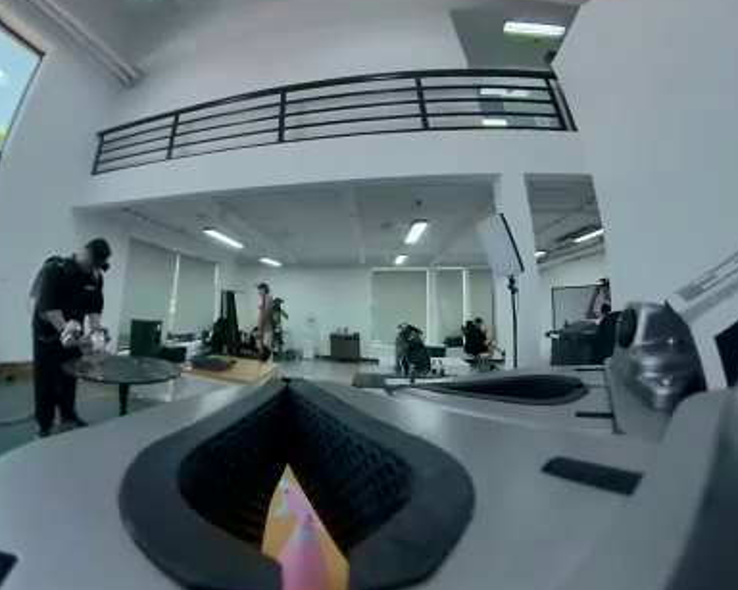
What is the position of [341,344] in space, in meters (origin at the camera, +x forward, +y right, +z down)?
(5.848, -0.529, 0.998)

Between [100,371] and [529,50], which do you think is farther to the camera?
[529,50]

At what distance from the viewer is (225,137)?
7.975 feet

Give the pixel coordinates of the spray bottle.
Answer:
[304, 564]

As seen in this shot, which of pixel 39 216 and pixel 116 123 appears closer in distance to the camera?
pixel 39 216

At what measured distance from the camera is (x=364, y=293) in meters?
5.885

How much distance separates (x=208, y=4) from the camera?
7.691ft

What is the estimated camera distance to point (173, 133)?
2426 mm

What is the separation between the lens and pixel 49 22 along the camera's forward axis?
1.108 m

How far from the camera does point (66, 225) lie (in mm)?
2276

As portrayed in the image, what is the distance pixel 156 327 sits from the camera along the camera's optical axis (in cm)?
369.2

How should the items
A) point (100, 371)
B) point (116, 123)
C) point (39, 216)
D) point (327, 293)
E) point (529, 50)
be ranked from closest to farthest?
point (100, 371)
point (39, 216)
point (116, 123)
point (529, 50)
point (327, 293)

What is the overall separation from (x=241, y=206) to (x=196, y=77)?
183.6cm

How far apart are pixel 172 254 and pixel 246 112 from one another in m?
3.432

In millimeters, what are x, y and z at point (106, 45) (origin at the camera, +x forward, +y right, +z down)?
(1858, -3255, -3220)

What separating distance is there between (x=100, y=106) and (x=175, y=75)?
4.094 feet

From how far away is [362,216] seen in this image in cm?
374.1

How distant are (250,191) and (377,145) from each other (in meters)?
1.220
